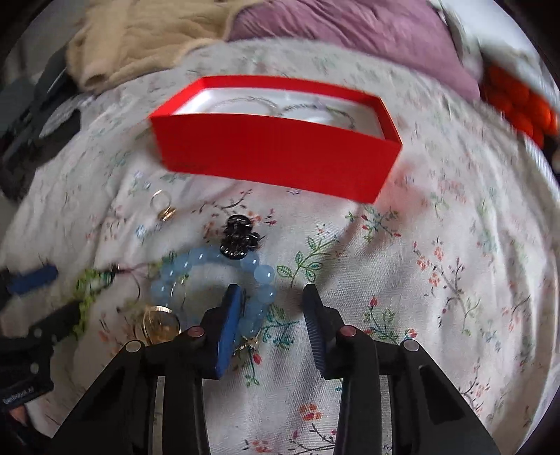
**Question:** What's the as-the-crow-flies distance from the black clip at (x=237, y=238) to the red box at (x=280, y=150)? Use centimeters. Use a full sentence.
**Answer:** Measured in 3D, the distance from the black clip at (x=237, y=238) to the red box at (x=280, y=150) is 6.3 cm.

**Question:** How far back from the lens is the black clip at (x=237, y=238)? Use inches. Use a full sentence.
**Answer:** The black clip at (x=237, y=238) has a depth from the camera of 5.1 in.

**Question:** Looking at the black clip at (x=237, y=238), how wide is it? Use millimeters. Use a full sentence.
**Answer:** The estimated width of the black clip at (x=237, y=238) is 23 mm.

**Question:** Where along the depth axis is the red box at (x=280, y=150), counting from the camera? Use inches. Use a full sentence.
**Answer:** From the viewpoint of this photo, the red box at (x=280, y=150) is 5.2 in away.

